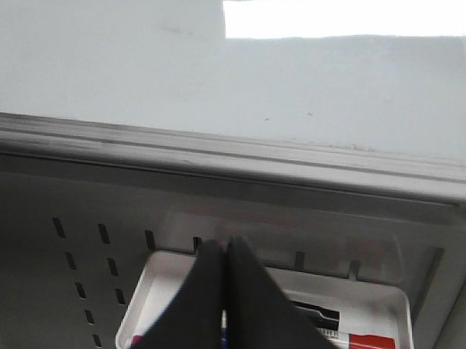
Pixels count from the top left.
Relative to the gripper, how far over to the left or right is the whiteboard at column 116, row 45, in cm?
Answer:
Probably 6.3 cm to the left.
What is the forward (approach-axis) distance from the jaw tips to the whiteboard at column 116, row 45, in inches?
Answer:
6.6 in more.
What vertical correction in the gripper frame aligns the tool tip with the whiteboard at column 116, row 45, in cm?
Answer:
Move 3.9 cm up.
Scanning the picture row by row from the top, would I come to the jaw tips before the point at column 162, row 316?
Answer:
Yes.
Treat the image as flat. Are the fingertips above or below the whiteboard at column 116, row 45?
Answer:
In the image, the fingertips are below the whiteboard at column 116, row 45.
